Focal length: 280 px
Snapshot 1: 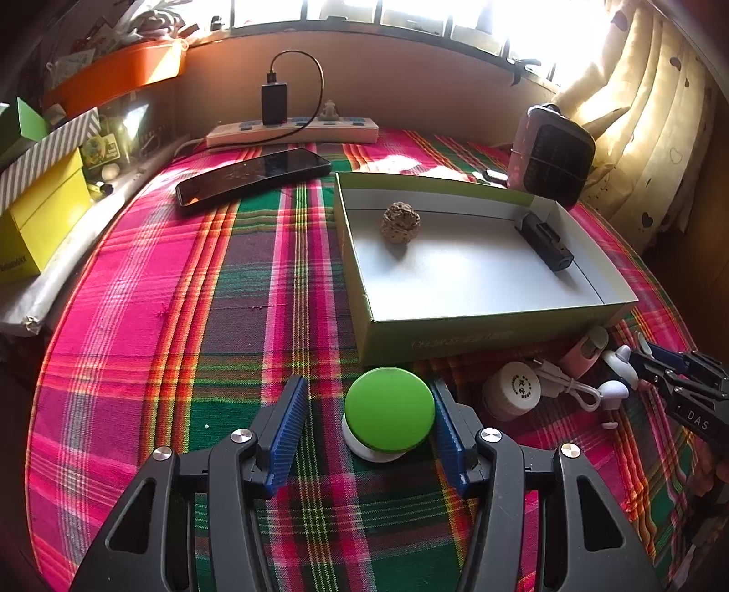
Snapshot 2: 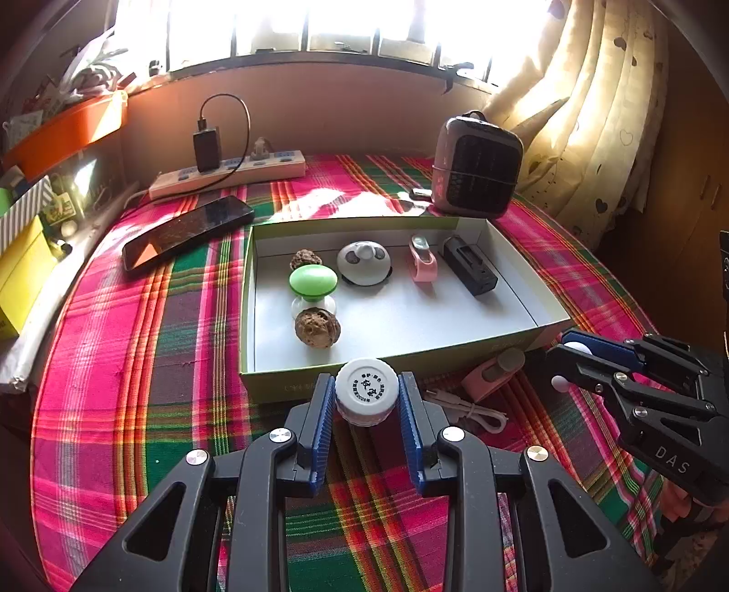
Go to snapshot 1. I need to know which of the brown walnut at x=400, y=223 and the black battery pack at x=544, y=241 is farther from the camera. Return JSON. {"result": "black battery pack"}
